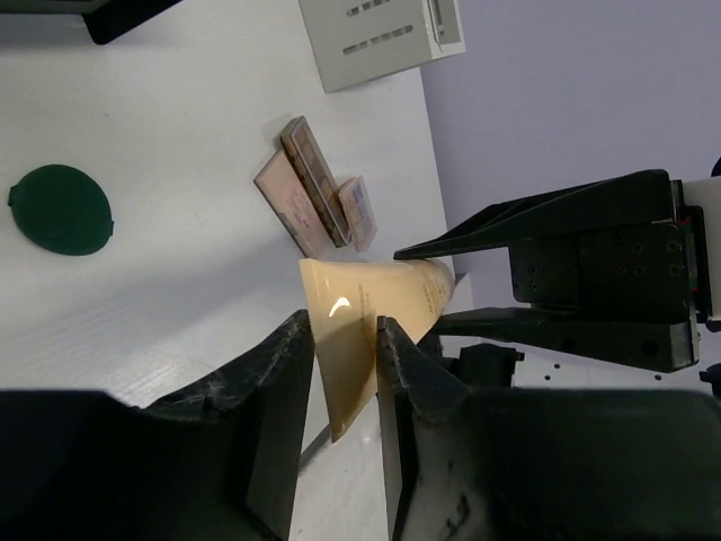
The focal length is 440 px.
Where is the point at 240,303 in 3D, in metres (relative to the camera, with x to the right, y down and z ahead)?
(-0.099, 0.024, 0.366)

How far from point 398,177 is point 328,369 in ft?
1.71

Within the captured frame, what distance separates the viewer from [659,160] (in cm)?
64.0

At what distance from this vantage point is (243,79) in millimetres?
379

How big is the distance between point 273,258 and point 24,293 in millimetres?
197

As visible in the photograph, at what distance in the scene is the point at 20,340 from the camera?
0.23m

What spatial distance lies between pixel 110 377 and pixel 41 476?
0.28 m

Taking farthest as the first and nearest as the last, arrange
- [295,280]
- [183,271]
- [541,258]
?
[295,280]
[183,271]
[541,258]

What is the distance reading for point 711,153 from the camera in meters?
0.61

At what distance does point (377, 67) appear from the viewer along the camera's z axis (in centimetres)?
44.1

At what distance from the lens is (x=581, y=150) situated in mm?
681

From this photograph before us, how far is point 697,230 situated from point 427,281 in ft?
0.37

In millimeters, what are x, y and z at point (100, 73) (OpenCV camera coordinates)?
(-163, -126, 276)

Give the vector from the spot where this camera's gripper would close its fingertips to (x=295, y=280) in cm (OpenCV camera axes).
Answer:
(-5.6, -1.1, 27.8)

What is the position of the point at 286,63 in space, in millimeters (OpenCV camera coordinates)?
(-72, -205, 429)

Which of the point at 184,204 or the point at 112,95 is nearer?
the point at 112,95

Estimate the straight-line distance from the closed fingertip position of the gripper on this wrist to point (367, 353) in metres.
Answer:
0.01

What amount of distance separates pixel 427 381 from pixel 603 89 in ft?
2.33

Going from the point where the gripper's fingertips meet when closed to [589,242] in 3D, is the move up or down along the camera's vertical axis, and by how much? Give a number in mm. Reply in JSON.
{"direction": "up", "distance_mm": 32}

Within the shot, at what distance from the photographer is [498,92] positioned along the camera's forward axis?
70.5 centimetres

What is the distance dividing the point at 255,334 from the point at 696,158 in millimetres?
651

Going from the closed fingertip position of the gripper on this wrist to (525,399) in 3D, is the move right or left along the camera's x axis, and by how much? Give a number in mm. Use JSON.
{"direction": "right", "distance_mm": 19}

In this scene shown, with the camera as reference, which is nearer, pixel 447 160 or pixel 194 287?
pixel 194 287

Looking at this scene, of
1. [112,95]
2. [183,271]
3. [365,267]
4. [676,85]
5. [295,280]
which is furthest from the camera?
[676,85]

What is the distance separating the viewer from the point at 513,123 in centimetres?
71.2

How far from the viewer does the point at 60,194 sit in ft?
0.81

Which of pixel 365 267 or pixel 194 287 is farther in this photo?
pixel 194 287
